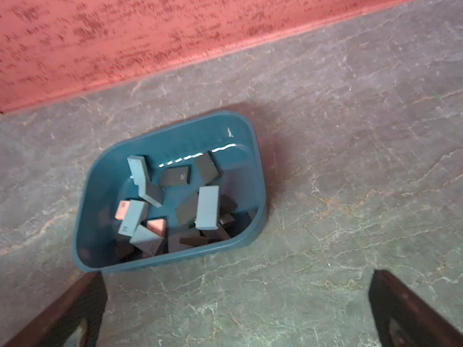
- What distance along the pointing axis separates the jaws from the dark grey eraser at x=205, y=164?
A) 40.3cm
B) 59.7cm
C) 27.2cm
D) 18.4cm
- C) 27.2cm
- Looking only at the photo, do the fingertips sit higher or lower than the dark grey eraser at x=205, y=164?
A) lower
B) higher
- A) lower
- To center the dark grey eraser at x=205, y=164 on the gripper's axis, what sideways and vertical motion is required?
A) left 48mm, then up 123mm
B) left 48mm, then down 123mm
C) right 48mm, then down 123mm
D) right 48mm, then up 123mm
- B) left 48mm, then down 123mm
